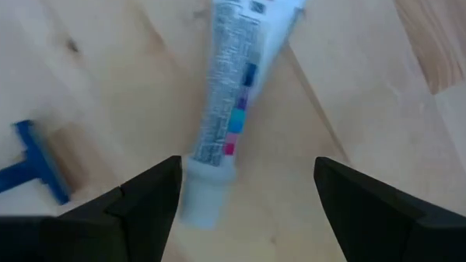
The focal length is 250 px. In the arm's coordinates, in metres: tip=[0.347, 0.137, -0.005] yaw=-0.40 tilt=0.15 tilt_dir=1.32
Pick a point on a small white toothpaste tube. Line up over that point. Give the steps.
Small white toothpaste tube: pixel (257, 8)
Spot straight below the gripper: (249, 160)
Error right in the image ≈ 0.001 m
Error up in the image ≈ 0.062 m
Image right, in the arm's axes = (cos(yaw), sin(yaw)) = (cos(-0.40), sin(-0.40)) = (0.921, -0.389)
Image up, in the arm's axes = (-sin(yaw), cos(yaw)) = (0.389, 0.921)
Move = error right × image right + error up × image up = 0.001 × (0.921, -0.389) + 0.062 × (0.389, 0.921) = (0.025, 0.057) m
New position = tip + move = (0.347, 0.137) + (0.025, 0.057) = (0.372, 0.194) m
Distance to move = √(0.025² + 0.057²) = 0.062 m
Already lined up (within 0.02 m)? 0.062 ≥ 0.02, so no
